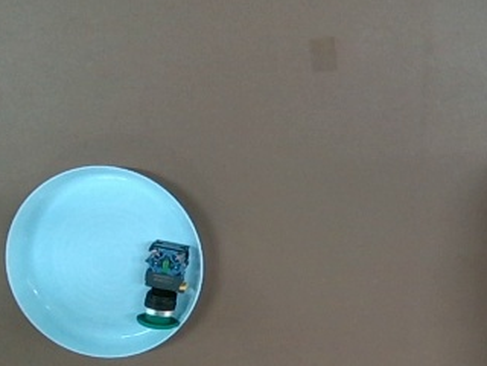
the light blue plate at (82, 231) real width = 18.6 centimeters
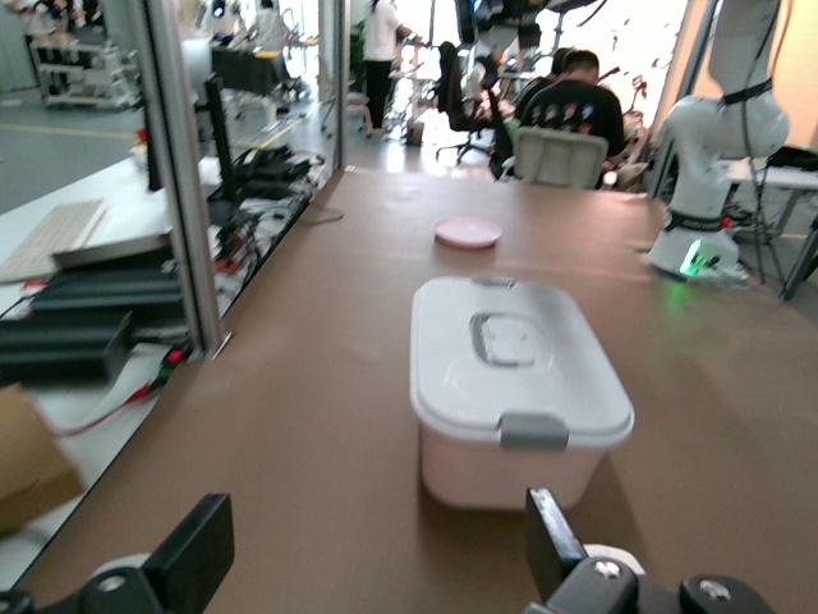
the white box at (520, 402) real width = 22.9 centimeters
